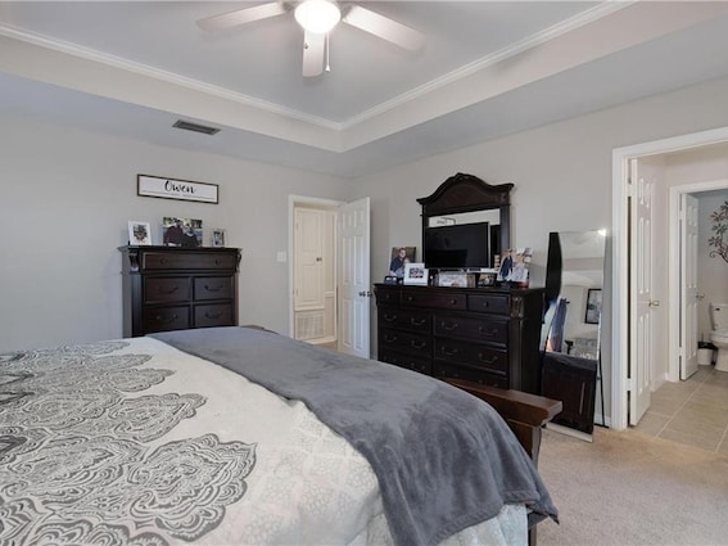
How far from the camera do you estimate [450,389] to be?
4.35ft

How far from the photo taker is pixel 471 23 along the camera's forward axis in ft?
7.79

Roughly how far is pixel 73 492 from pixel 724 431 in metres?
3.98

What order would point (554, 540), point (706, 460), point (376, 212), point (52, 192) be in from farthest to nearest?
1. point (376, 212)
2. point (52, 192)
3. point (706, 460)
4. point (554, 540)

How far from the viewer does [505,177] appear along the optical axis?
3623 mm

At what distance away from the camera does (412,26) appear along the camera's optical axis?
7.98ft

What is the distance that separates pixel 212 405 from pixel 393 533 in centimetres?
63

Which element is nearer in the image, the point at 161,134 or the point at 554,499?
the point at 554,499

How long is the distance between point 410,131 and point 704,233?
415 cm

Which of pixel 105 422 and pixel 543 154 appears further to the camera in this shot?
pixel 543 154

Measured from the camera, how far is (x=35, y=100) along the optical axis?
2.75 meters

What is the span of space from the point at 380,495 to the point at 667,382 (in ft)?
15.1

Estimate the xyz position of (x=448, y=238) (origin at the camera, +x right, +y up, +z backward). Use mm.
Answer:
(847, 348, -3989)

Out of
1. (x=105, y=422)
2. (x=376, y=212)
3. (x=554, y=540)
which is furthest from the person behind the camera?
(x=376, y=212)

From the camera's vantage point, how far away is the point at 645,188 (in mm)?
3321

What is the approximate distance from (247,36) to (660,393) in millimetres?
4638

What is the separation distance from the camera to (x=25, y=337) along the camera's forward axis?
122 inches

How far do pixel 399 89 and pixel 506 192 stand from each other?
129cm

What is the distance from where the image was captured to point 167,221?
3.73 meters

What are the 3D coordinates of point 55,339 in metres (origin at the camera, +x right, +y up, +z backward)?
(-2.57, -0.56, -3.23)

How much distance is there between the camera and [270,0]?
7.31 feet

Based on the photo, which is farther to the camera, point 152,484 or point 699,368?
point 699,368

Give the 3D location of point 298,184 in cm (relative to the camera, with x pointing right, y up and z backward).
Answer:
(-79, 107, -474)
